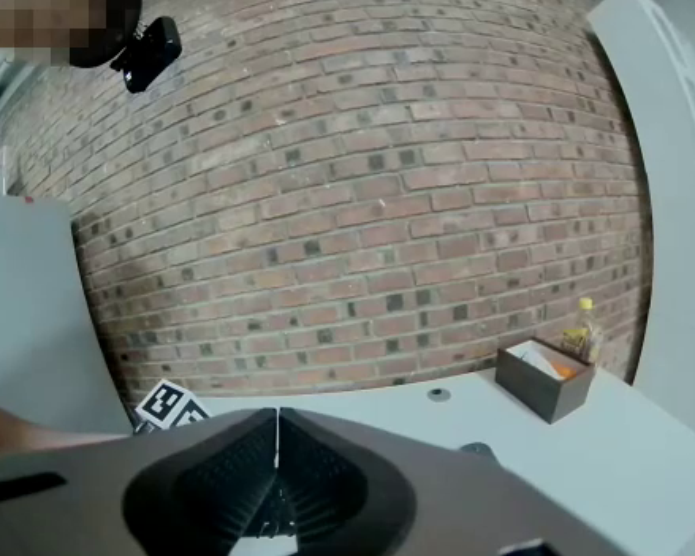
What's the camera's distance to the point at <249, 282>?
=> The point at <249, 282> sits about 59.1 centimeters away.
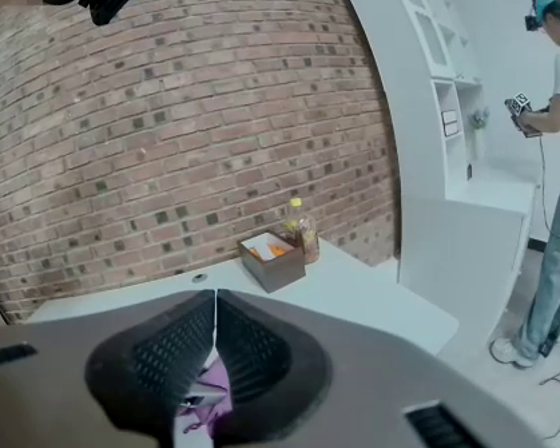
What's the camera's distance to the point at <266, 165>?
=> The point at <266, 165> sits about 76.2 centimeters away.
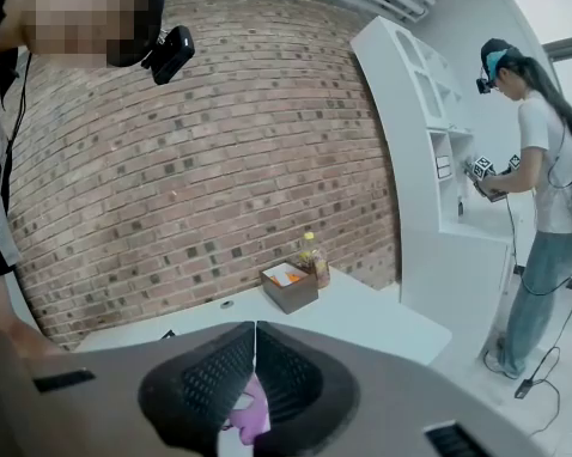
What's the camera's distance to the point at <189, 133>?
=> The point at <189, 133> sits about 61.9 centimeters away.
